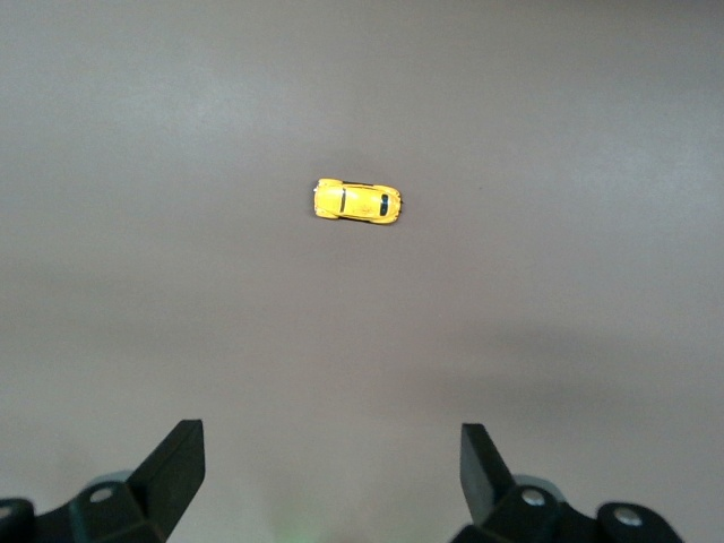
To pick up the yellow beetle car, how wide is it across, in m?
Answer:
0.042 m.
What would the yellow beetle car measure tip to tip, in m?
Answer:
0.104 m.
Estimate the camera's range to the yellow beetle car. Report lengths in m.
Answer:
0.522 m.
